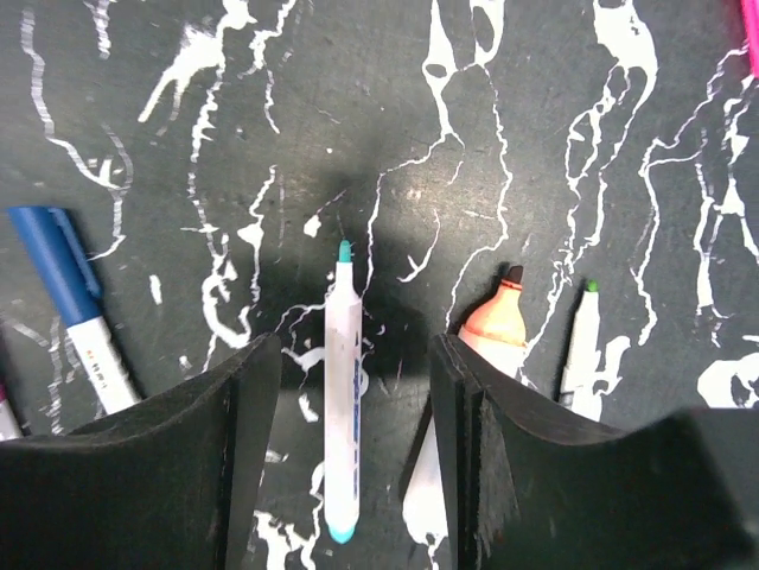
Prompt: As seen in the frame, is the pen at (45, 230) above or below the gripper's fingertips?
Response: above

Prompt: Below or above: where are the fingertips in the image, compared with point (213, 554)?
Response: above

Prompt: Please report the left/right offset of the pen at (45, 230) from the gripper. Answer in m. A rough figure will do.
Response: left: 0.10 m

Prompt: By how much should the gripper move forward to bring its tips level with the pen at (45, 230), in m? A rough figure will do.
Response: 0.03 m

